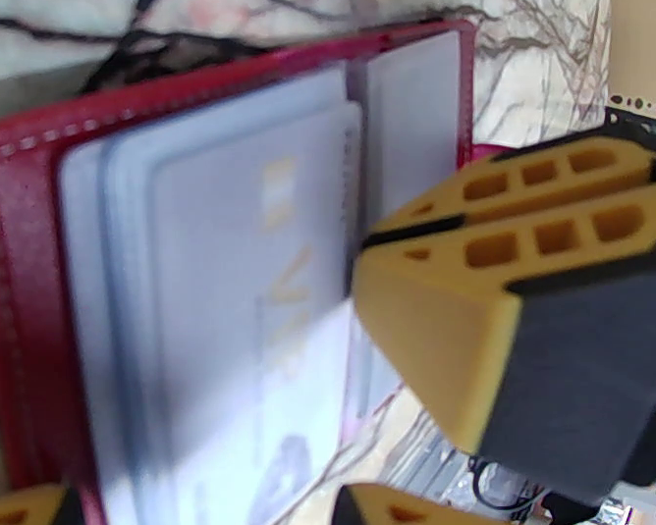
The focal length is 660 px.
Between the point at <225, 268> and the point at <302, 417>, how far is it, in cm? 5.0
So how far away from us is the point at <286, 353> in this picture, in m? 0.120
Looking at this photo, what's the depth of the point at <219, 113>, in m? 0.087
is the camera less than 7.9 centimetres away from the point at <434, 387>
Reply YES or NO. NO.
